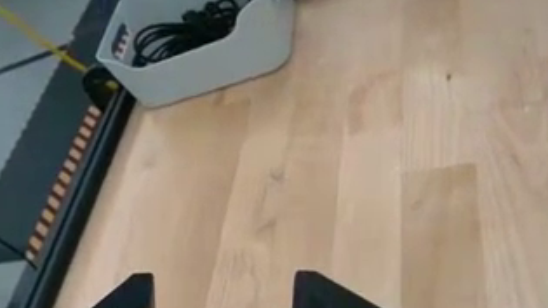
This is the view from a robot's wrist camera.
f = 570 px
For the log: distance between the spot at pixel (153, 253) and the bin at pixel (203, 17)? (Unit: centimeters) Use a full sentence.
Answer:
Measured in 3D, the distance from the spot at pixel (153, 253) to the bin at pixel (203, 17) is 27.1 cm.
Need depth of the bin at pixel (203, 17) from the camera. (Unit: centimeters) Use a full sentence.
Answer:
The photo places the bin at pixel (203, 17) at a depth of 61.3 cm.
Tell me the distance between the spot at pixel (225, 13) and the spot at pixel (197, 242). (Unit: centimeters) Use a full sentence.
Answer:
The distance from the spot at pixel (225, 13) to the spot at pixel (197, 242) is 27.7 cm.
